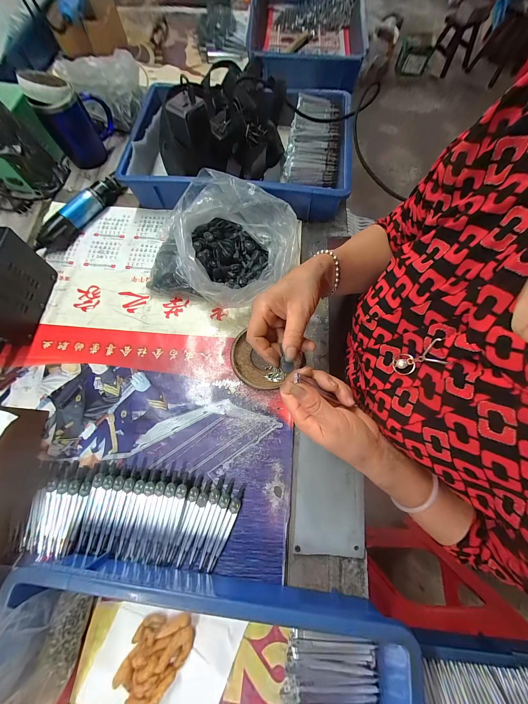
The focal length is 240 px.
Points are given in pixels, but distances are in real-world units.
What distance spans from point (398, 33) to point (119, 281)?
267.6 centimetres

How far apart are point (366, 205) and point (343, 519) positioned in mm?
1251

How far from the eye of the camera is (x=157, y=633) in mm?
290

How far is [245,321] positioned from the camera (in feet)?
1.415

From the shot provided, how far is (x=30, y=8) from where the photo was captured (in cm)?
54.2

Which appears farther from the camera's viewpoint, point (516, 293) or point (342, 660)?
point (342, 660)

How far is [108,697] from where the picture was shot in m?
0.272

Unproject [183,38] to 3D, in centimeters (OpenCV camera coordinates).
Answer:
(-21.8, -85.2, 65.9)

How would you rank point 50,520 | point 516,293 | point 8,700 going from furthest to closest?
point 50,520
point 8,700
point 516,293

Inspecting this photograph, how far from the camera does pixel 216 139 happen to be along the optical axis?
0.459 m

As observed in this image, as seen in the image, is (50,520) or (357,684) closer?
(357,684)

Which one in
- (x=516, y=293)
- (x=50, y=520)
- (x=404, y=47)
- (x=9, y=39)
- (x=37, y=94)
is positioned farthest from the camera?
(x=404, y=47)

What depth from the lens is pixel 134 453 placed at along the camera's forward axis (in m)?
0.366

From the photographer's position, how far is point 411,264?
238 millimetres

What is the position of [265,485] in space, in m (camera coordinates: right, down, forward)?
(0.003, 0.194, 0.352)

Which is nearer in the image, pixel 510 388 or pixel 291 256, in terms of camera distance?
pixel 510 388

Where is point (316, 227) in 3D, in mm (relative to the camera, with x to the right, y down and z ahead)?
(106, -253, 493)

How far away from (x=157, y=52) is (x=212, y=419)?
0.939m

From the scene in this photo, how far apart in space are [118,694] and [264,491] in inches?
10.21

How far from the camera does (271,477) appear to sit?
0.354 m

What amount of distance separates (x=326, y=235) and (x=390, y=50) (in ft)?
7.492

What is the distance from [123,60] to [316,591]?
37.91 inches

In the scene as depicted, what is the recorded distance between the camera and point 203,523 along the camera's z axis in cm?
33.6
